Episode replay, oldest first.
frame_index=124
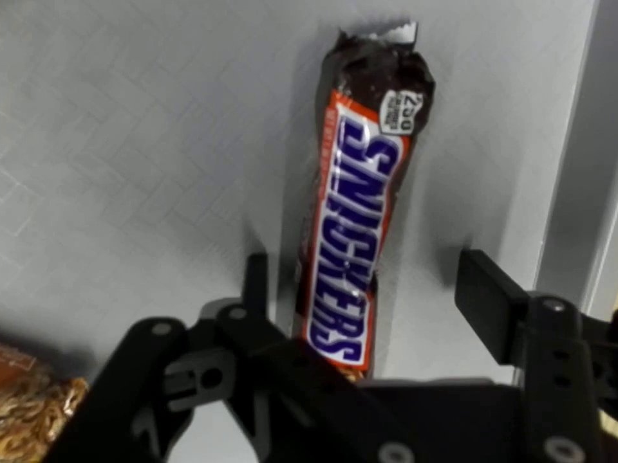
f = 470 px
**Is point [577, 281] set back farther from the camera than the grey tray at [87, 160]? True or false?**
True

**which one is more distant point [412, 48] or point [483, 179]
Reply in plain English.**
Between point [412, 48] and point [483, 179], the one lying at greater depth is point [483, 179].

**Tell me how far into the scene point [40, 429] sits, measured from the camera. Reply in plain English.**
Point [40, 429] sits 156 mm from the camera.

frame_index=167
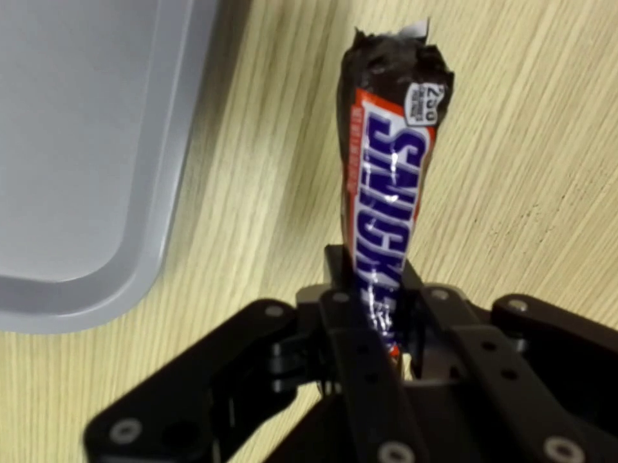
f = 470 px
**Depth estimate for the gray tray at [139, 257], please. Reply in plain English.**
Looking through the camera, the gray tray at [139, 257] is about 210 mm away.

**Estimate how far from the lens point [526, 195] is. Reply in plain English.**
From the viewpoint of this photo, point [526, 195] is 242 mm away.

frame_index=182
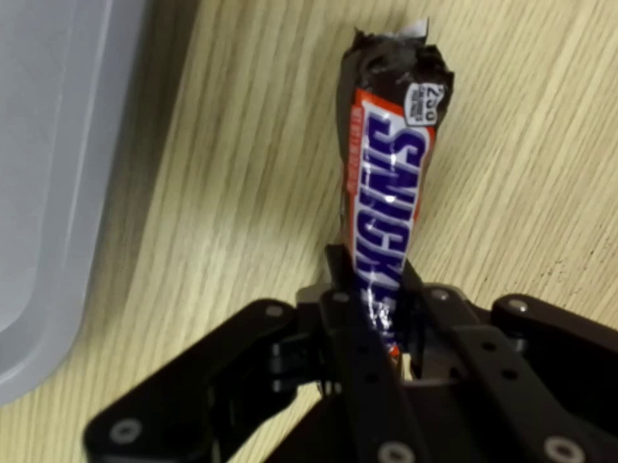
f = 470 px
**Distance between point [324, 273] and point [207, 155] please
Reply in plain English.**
Point [207, 155] lies at a distance from point [324, 273] of about 64 mm.

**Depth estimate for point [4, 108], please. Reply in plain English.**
Judging by eye, point [4, 108] is 139 mm from the camera.

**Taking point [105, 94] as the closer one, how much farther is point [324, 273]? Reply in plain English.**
Measured from the camera, point [324, 273] sits behind point [105, 94] by 54 mm.

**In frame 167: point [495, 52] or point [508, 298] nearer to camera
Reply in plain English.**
Of point [495, 52] and point [508, 298], the camera is closer to point [508, 298].

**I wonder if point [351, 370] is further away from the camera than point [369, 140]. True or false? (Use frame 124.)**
True

